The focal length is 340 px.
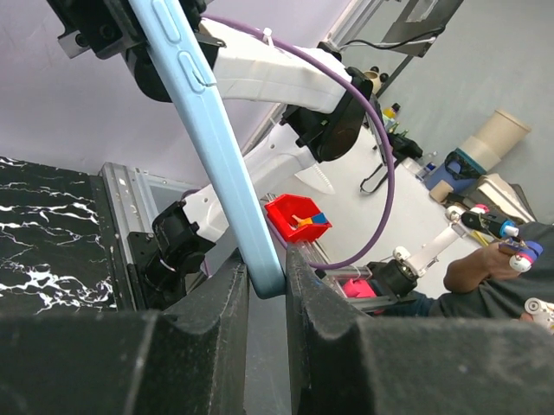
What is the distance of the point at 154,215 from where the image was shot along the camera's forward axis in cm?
67.9

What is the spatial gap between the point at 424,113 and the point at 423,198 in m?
0.727

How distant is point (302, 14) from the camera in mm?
647

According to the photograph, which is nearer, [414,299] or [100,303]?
[100,303]

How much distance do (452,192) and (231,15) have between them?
6.461 ft

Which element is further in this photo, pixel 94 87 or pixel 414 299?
pixel 414 299

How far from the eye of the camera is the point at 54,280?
1.504 ft

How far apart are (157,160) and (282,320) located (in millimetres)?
442

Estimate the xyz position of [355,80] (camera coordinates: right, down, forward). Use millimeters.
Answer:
(97, -148, 386)

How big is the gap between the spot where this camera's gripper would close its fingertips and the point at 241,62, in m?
0.213

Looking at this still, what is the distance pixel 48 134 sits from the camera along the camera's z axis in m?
0.583

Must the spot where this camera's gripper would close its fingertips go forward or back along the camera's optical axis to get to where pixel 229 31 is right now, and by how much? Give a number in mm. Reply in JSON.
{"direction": "forward", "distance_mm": 157}

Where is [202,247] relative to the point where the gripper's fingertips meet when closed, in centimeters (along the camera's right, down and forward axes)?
(-9.8, 3.7, 35.2)

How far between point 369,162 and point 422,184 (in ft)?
1.277

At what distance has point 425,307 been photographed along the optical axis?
41.01 inches

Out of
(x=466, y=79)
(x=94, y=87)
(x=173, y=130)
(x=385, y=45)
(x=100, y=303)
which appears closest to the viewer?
(x=100, y=303)

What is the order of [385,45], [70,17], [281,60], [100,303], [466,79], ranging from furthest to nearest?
[466,79]
[385,45]
[100,303]
[281,60]
[70,17]

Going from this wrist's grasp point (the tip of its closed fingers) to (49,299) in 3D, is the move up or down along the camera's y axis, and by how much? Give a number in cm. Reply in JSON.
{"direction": "down", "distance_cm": 9.8}

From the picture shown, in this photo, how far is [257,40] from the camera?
33.0cm

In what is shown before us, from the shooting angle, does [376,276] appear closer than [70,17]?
No

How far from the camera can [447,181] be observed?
213.5cm

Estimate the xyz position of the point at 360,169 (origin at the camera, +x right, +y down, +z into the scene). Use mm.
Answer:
(642, -289, 2426)

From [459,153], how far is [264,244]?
233.6 centimetres

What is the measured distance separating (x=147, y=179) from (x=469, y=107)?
2.313 m

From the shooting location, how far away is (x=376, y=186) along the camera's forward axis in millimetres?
2332

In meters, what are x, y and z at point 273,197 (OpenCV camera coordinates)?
(0.008, -0.041, 1.088)

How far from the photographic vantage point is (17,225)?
0.483 meters
